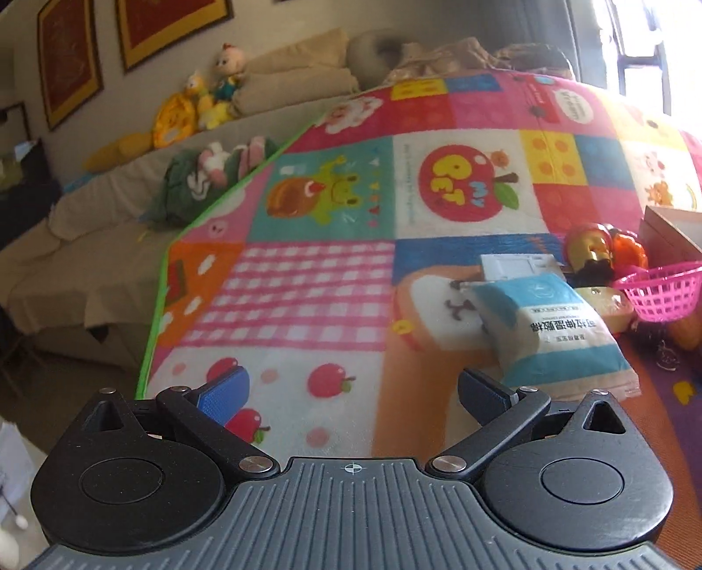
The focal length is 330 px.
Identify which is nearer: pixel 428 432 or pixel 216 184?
pixel 428 432

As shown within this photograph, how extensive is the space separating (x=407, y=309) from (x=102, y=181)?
174.6 cm

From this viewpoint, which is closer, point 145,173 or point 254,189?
point 254,189

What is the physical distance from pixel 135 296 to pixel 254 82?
35.04 inches

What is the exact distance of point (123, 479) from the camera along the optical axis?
0.046 meters

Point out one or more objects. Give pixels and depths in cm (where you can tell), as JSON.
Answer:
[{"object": "colourful patchwork mat", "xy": [316, 285], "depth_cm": 33.2}, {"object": "beige sofa", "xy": [88, 228], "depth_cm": 136.8}, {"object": "red-and-gold toy", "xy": [588, 250], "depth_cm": 23.7}, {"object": "blue-and-white soft pack", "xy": [553, 325], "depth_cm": 16.4}, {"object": "white flat box", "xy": [513, 265], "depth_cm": 27.2}, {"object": "pink plastic basket", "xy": [663, 294]}]

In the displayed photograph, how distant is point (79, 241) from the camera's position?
51.63 inches

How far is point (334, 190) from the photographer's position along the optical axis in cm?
46.1

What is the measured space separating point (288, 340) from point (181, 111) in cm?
147.4

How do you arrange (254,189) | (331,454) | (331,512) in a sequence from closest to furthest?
(331,512), (331,454), (254,189)

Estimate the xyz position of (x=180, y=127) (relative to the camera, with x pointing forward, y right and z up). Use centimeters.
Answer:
(121.3, -78.0, 73.8)

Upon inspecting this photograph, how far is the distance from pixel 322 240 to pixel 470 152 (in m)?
0.252

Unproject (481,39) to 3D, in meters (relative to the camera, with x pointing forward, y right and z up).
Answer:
(0.912, 0.499, 0.965)

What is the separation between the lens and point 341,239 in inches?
16.16

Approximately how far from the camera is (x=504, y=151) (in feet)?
1.365

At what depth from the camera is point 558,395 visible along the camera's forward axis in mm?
147

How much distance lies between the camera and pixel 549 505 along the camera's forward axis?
0.042m

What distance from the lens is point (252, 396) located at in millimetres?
214
